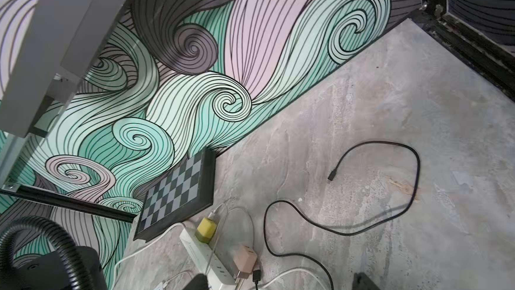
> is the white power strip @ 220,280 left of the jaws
yes
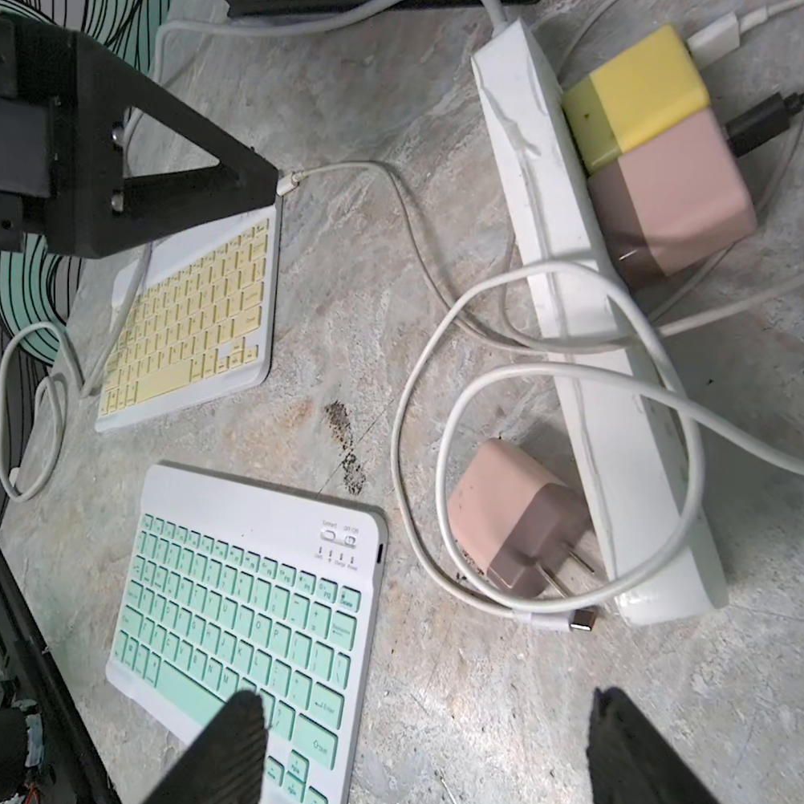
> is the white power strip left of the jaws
no
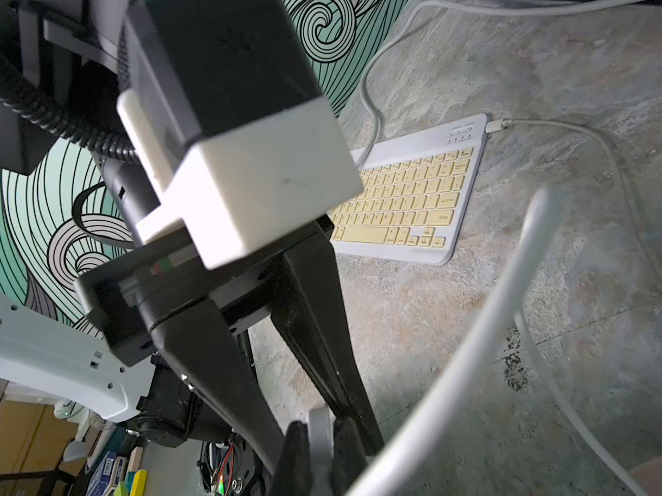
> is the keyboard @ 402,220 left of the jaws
no
